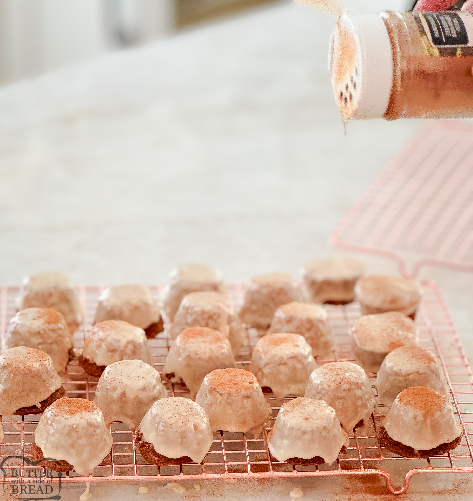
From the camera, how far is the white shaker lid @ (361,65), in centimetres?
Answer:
~55.5 centimetres
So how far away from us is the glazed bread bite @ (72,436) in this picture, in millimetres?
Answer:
~599 millimetres
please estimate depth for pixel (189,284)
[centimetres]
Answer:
~76.9 centimetres
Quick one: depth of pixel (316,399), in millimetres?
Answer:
~632 millimetres
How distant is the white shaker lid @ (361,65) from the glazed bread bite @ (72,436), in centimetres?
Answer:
~24.8 centimetres
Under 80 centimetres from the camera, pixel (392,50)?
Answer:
yes
